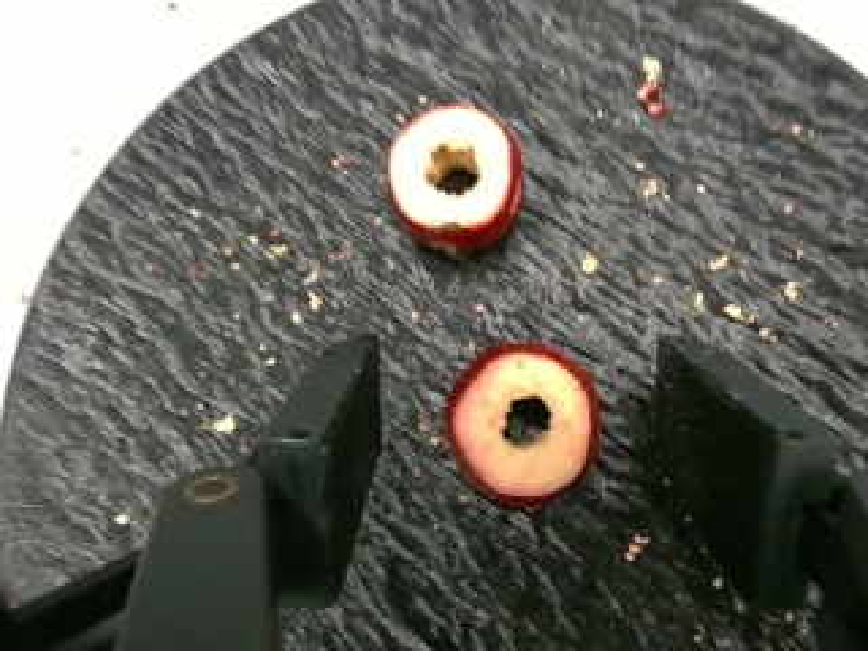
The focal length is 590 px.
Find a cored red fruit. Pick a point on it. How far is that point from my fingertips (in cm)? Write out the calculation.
Where the fingertips would meet: at (511, 359), depth: about 11.2 cm
Cored red fruit: at (519, 413), depth: about 11.3 cm
Forward = object depth - fingertip depth = 11.3 - 11.2 = 0.1 cm
Right of the fingertips: about 0.2 cm
Down from the fingertips: about 1.0 cm
Distance = sqrt(forward^2 + right^2 + down^2) = sqrt(0.1^2 + 0.2^2 + 1.0^2) = 1.0 cm
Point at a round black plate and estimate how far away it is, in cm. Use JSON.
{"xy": [177, 332], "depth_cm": 14.0}
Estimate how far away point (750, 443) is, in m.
0.072
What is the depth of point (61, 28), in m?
0.181
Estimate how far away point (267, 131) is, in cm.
14.2
